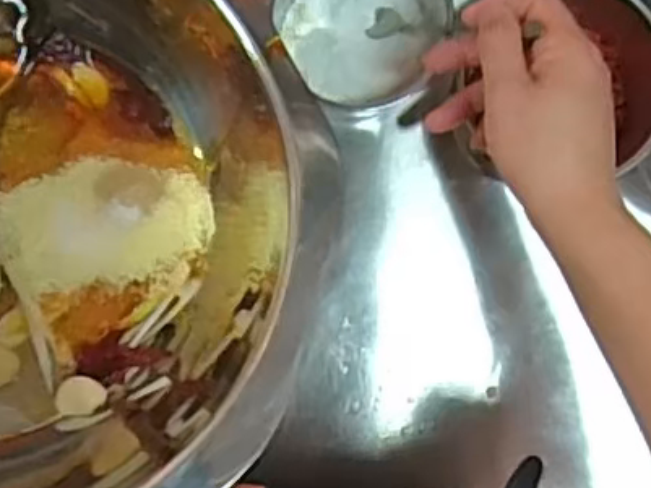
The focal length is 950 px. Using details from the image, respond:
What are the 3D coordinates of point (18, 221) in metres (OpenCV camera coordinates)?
(-0.166, -0.012, 0.516)

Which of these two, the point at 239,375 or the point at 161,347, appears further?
the point at 161,347

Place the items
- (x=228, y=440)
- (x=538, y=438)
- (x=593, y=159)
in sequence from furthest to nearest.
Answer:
(x=538, y=438)
(x=593, y=159)
(x=228, y=440)

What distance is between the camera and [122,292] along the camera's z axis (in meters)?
0.523

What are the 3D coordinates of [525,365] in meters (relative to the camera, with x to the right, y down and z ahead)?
(0.145, 0.088, 0.689)

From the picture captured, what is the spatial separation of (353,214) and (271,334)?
249 millimetres

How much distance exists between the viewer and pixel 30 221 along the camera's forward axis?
0.517 meters

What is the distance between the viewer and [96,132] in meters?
0.546

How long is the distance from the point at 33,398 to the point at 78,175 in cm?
12.3

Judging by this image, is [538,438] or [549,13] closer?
[549,13]

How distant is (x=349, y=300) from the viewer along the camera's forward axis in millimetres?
686

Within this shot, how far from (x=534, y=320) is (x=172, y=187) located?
0.982 feet

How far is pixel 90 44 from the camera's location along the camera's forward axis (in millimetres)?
539

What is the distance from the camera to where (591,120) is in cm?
50.4

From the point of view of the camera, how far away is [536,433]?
683 millimetres

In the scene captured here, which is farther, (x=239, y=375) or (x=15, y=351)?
(x=15, y=351)

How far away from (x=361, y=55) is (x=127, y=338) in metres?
0.275

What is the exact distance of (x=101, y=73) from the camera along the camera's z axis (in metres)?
0.544

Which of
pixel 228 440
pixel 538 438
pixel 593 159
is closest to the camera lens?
pixel 228 440

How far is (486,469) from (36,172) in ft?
1.249

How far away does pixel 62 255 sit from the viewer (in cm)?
51.6

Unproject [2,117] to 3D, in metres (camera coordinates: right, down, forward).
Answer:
(-0.183, -0.072, 0.541)

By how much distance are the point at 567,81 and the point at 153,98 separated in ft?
0.754
